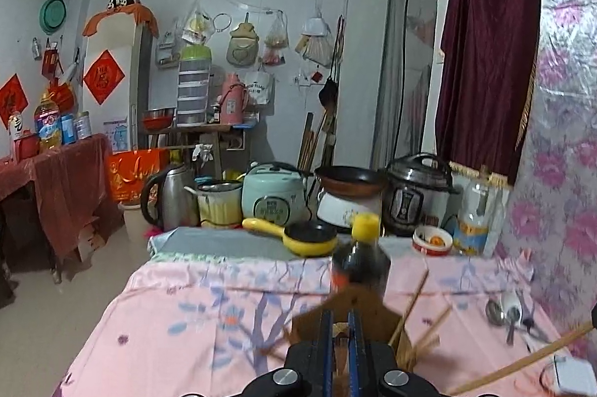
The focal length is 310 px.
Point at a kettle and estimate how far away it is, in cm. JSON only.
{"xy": [175, 207], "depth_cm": 92.1}
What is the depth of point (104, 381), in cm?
34.2
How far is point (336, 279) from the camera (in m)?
0.37
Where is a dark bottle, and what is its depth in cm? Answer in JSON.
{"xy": [359, 263], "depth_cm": 36.7}
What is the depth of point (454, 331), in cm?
57.0
